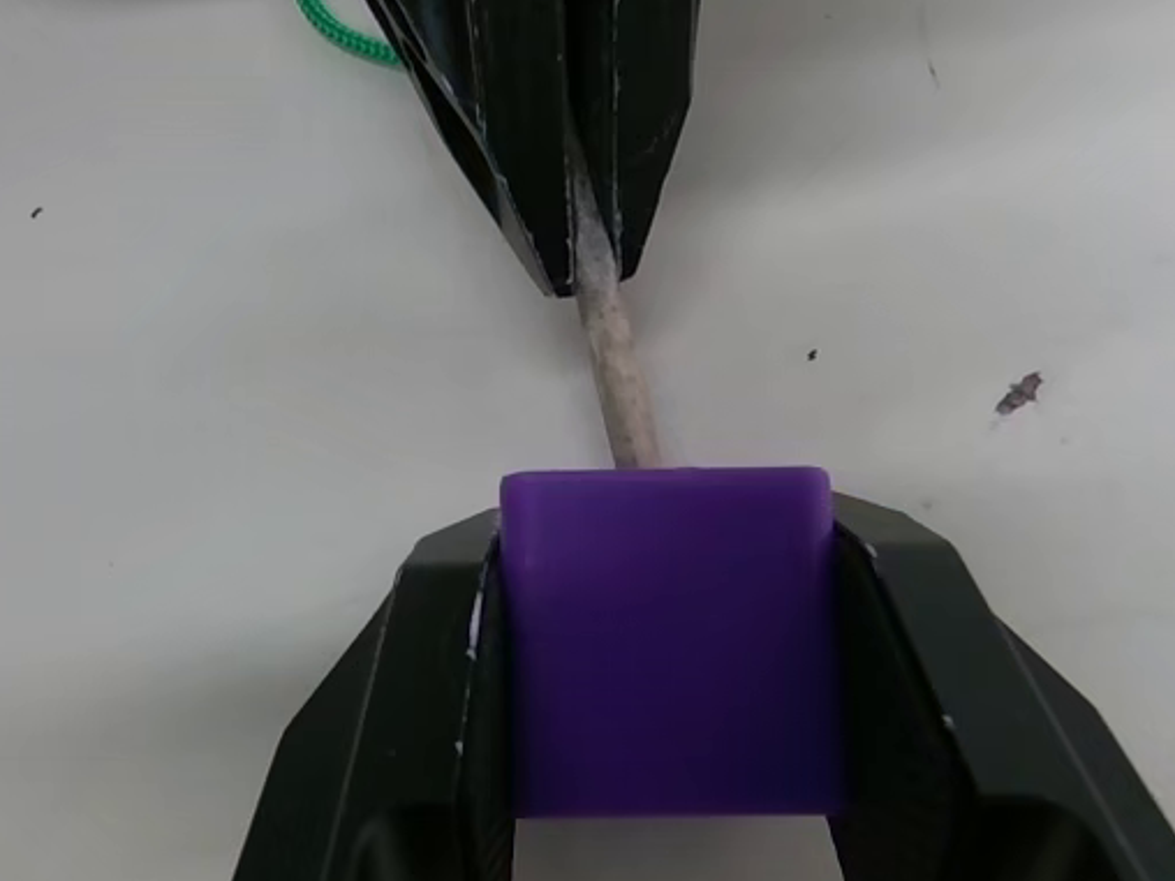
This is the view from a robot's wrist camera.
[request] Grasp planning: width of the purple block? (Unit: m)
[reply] Roughly 0.03 m
